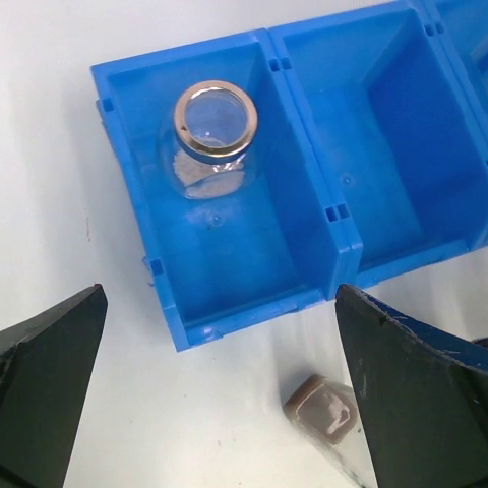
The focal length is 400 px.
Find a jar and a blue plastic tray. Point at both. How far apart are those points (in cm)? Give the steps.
Jar: at (207, 132), depth: about 32.0 cm
Blue plastic tray: at (400, 151), depth: about 43.4 cm
Difference across the image: about 20.7 cm
Depth difference = 43.4 - 32.0 = 11.4 cm
Total distance = sqrt(difference across the image^2 + depth difference^2) = sqrt(20.7^2 + 11.4^2) = 23.6 cm
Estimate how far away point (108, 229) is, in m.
0.402
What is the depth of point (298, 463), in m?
0.380
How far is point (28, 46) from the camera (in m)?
0.430
